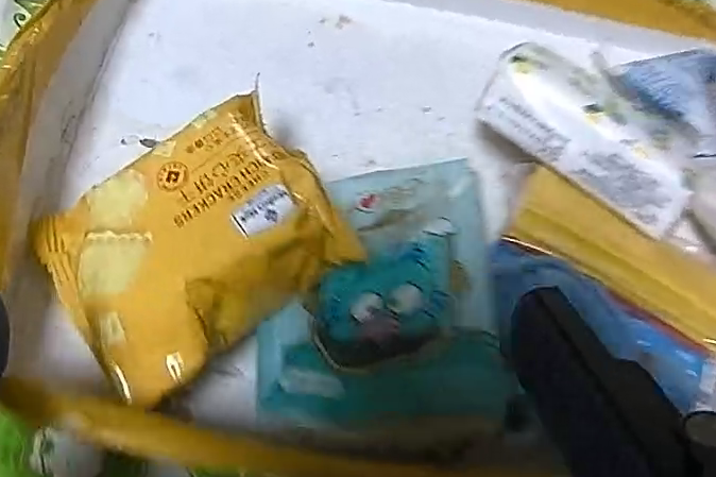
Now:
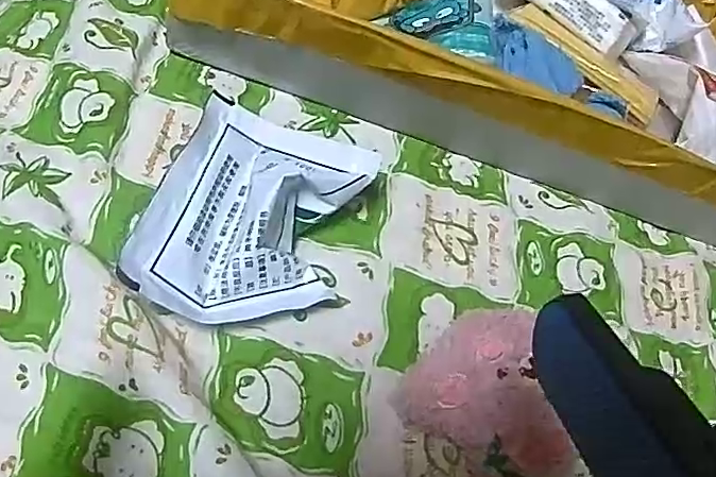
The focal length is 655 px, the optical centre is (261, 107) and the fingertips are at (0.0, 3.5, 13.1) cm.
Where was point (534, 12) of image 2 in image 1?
[551, 188]
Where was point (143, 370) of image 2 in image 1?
out of view
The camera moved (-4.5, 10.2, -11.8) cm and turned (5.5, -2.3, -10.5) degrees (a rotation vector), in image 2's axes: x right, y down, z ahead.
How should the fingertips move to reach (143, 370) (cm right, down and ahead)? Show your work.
Match in image 1: out of view, so can't triangulate
Estimated depth: about 16.1 cm
Right of the camera: about -3.1 cm
Down from the camera: about 6.9 cm
Offset = (right, down, depth) - fingertips = (-3.1, 6.9, 16.1) - (0.0, 3.5, 13.1) = (-3.1, 3.4, 3.0) cm
Between the fingers? no
